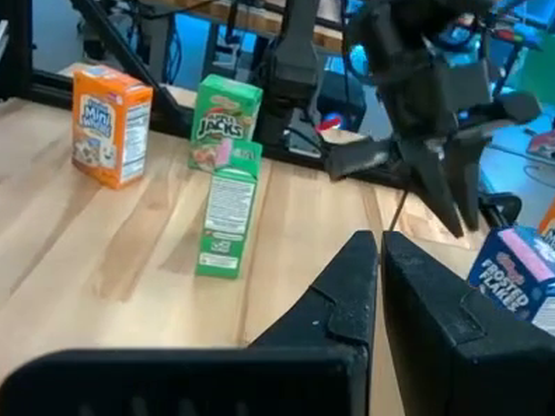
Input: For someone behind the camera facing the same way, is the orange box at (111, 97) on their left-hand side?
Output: Yes.
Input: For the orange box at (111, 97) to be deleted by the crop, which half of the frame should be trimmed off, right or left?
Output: Left.
